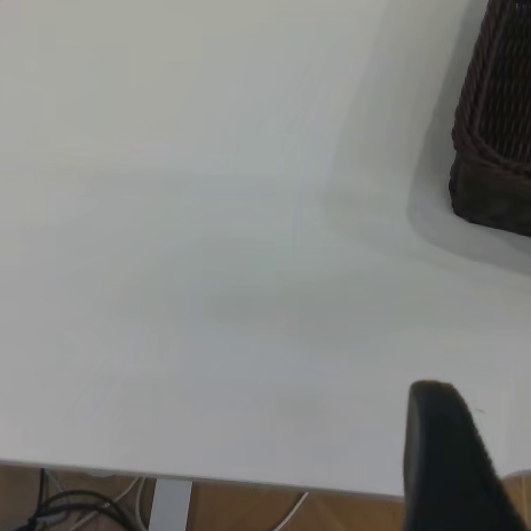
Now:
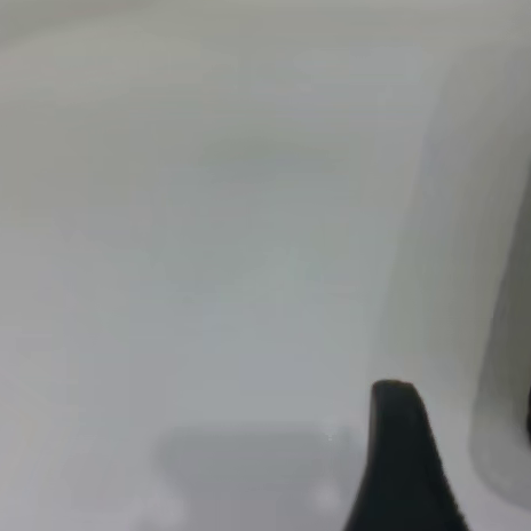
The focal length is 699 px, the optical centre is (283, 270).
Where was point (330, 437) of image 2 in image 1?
[302, 203]
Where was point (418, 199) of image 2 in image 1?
[372, 55]
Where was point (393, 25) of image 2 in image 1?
out of view
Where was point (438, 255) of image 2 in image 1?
[387, 91]
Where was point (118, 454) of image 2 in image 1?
[141, 208]
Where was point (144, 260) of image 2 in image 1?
[165, 85]
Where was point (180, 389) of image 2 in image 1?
[189, 169]
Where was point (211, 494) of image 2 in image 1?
[211, 236]
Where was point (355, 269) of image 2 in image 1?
[324, 98]
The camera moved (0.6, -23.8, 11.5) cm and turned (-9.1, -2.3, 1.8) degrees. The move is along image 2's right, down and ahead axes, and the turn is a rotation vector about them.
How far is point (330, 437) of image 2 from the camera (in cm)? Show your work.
In image 1: (302, 203)
Lens distortion: small
With the camera's turn undone = (302, 203) rotated by (9.1, 2.3, -1.8) degrees = (327, 87)
Disparity in y = 87 - 437 = -350 px
Pixels from centre = 87 - 270 = -183 px
Depth = (focal length · move down - pixels from centre · move ahead) / disparity = (699 · (-23.8) - (-183) · 11.5) / (-350) = (-16636.2 - (-2104.5)) / (-350) = -14531.7 / (-350) = 41.5 cm
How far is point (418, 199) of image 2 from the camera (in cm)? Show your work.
In image 1: (372, 55)
Lens distortion: small
With the camera's turn undone = (372, 55) rotated by (9.1, 2.3, -1.8) degrees = (398, -79)
Disparity in y = -79 - 199 = -278 px
Pixels from centre = -79 - 270 = -349 px
Depth = (focal length · move down - pixels from centre · move ahead) / disparity = (699 · (-23.8) - (-349) · 11.5) / (-278) = (-16636.2 - (-4013.5)) / (-278) = -12622.7 / (-278) = 45.4 cm
